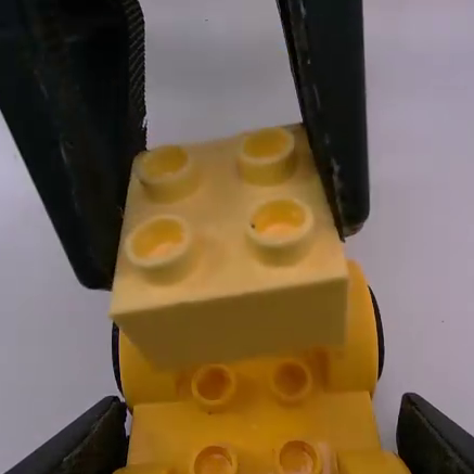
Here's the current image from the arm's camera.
Does the yellow block at pixel (231, 272) fit in 6cm of space side to side? Write 1 for yes and 0 for no.
1
